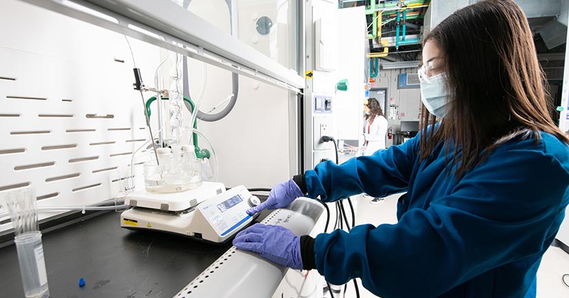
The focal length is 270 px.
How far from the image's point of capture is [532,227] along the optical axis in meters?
0.53

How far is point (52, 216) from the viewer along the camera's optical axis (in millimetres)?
887

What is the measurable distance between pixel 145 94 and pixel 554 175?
1.47 metres

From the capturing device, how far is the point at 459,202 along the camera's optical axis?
1.76 feet

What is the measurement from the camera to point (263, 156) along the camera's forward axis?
1.47 m

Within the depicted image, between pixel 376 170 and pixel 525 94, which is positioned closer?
pixel 525 94

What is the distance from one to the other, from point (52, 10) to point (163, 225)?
0.54m

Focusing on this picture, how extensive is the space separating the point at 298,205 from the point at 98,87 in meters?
0.91

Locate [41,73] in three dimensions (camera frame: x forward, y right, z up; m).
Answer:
(0.86, -0.78, 0.24)

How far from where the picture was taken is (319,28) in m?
1.42

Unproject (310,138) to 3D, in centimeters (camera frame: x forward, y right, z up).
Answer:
(144, 14, 6)

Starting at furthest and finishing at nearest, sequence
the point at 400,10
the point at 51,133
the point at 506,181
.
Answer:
1. the point at 400,10
2. the point at 51,133
3. the point at 506,181

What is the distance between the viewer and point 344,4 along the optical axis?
360 centimetres

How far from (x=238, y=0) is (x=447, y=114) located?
1.05 meters

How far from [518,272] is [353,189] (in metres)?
0.50

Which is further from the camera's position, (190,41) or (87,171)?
(87,171)

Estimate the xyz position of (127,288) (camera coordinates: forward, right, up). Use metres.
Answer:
(0.55, -0.33, -0.29)

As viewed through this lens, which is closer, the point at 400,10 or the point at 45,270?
the point at 45,270

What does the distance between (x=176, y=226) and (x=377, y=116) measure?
13.0ft

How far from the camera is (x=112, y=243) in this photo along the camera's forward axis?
2.49ft

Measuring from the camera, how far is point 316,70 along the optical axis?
1470 millimetres

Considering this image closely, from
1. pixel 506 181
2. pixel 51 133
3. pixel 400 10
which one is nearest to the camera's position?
pixel 506 181

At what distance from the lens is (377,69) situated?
19.7 ft
